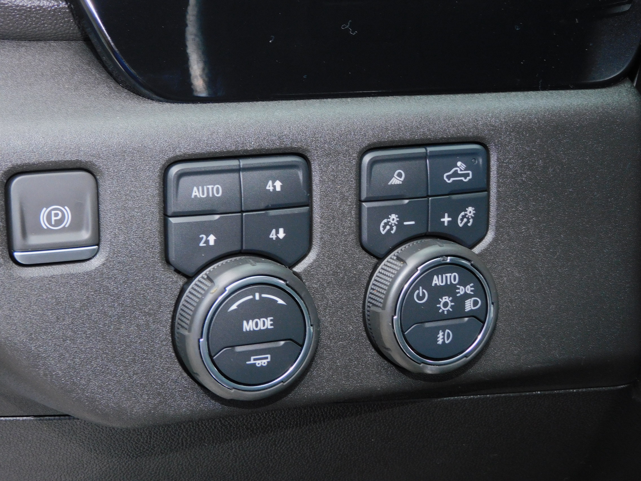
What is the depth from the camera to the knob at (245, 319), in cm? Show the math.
Edges: (173, 328), (318, 328)
True size across the line of sight: about 4.6 cm
Apparent size = 318 - 173 = 145 px
Focal length: about 1300 px
Distance = focal length * true size / apparent size = 1300 * 4.6 / 145 = 41.2 cm
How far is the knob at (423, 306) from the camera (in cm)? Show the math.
Edges: (431, 238), (431, 374)
True size across the line of sight: about 4.6 cm
Apparent size = 374 - 238 = 136 px
Distance = focal length * true size / apparent size = 1300 * 4.6 / 136 = 44.0 cm
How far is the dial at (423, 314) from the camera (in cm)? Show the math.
Edges: (430, 238), (430, 373)
True size across the line of sight: about 4.6 cm
Apparent size = 373 - 238 = 135 px
Distance = focal length * true size / apparent size = 1300 * 4.6 / 135 = 44.3 cm
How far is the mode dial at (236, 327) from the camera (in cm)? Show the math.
Edges: (173, 327), (318, 327)
True size across the line of sight: about 4.6 cm
Apparent size = 318 - 173 = 145 px
Distance = focal length * true size / apparent size = 1300 * 4.6 / 145 = 41.2 cm
